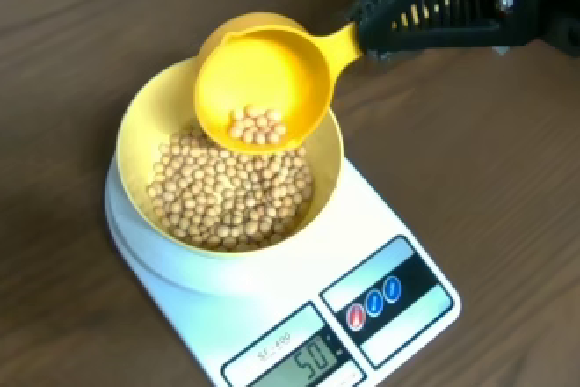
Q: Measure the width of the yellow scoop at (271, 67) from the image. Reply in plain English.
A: Just about 6.2 cm.
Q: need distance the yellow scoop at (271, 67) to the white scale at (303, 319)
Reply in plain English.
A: The distance is about 14.5 cm.
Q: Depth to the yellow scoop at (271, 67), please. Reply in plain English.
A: It's roughly 26.9 cm from the lens.
